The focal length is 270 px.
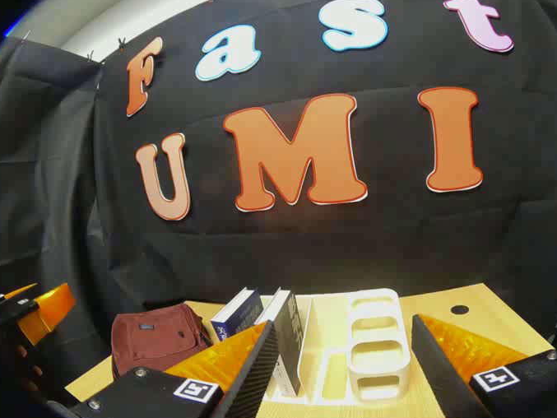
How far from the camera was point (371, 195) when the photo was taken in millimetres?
656

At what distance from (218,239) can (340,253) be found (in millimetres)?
392

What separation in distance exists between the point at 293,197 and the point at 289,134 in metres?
0.191

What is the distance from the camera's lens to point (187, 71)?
2.424 feet

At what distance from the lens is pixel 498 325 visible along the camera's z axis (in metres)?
0.451

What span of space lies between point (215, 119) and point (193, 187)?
0.810ft

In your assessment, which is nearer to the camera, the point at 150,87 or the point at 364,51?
the point at 364,51

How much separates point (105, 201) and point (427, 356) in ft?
4.016

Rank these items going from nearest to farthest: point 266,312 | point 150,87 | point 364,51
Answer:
point 266,312
point 364,51
point 150,87

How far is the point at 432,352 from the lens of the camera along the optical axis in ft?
0.306

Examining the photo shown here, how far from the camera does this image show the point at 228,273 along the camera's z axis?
34.99 inches

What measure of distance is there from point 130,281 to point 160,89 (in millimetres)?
865

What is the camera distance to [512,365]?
2.05 inches

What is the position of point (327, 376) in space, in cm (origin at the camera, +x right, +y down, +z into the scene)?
(8.9, 43.5, 48.4)

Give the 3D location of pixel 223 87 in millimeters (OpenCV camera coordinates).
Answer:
(-183, -407, 710)

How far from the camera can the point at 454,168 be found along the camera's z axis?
56.7 cm

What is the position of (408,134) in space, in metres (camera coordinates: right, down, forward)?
(0.319, -0.216, 0.582)

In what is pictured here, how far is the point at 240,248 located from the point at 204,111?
499 millimetres

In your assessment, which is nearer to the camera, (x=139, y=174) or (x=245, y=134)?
(x=245, y=134)

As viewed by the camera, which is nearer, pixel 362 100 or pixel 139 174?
pixel 362 100

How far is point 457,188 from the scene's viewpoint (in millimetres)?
582

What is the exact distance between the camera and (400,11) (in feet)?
1.609

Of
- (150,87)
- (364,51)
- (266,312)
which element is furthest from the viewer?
(150,87)
